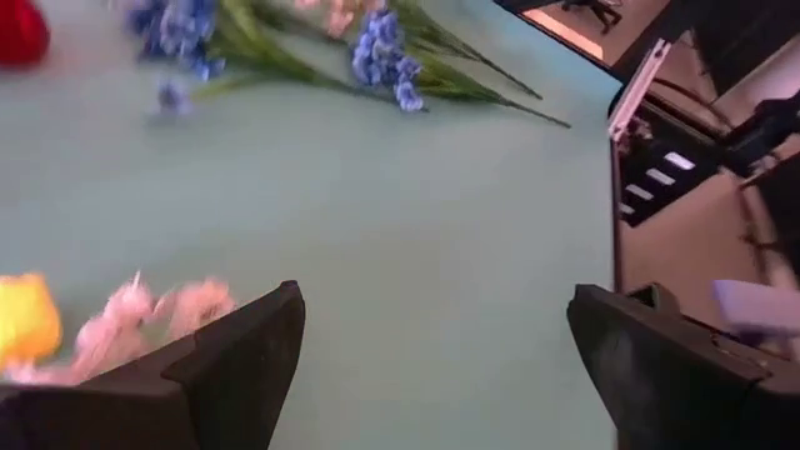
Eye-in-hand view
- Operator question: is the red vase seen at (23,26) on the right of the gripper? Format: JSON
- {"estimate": false}
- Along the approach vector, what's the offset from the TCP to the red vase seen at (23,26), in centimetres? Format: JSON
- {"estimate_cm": 22}
